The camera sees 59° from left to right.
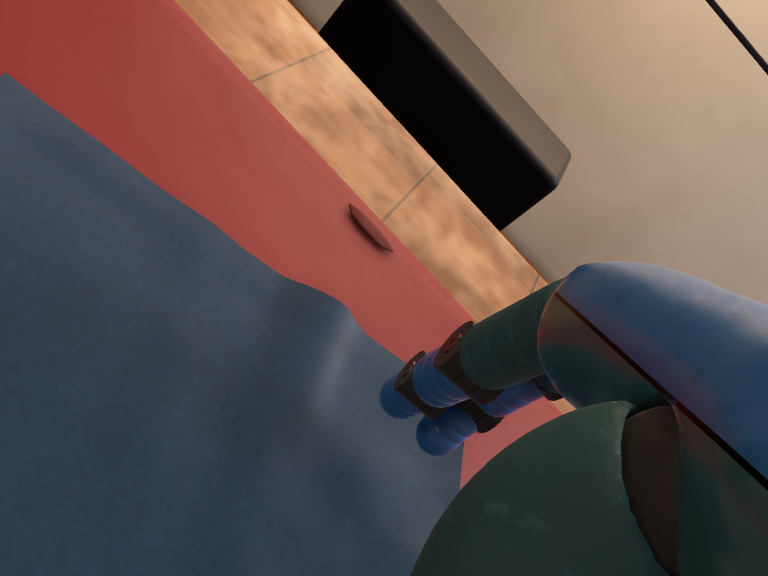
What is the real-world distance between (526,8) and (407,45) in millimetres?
942

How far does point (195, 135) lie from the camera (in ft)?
0.829

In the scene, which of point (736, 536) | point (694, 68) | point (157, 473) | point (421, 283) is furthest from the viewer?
point (694, 68)

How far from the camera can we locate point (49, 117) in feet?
0.693

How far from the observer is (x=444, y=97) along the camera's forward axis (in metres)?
1.194

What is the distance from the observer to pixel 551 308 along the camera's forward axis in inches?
4.98

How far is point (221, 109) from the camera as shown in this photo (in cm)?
27.1

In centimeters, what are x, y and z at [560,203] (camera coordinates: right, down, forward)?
(56.8, -27.2, 219.0)

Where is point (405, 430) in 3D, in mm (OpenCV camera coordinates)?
(8, 50, 241)

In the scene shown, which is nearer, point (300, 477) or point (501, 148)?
point (300, 477)

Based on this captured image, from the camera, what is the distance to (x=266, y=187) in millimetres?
263

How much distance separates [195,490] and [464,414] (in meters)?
0.080

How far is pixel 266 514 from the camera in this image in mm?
187

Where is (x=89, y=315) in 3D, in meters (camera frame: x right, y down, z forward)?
(-0.080, 0.007, 0.185)

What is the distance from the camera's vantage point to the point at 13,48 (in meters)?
0.219

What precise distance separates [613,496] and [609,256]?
225.2 centimetres

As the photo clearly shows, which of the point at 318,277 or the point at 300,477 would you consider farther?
the point at 318,277

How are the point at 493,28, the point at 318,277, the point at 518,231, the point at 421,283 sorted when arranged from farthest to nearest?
the point at 518,231, the point at 493,28, the point at 421,283, the point at 318,277

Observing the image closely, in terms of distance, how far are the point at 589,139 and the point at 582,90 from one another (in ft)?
0.489

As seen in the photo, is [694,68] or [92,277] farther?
[694,68]

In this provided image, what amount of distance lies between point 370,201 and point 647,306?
1.152 ft

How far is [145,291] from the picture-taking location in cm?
20.1
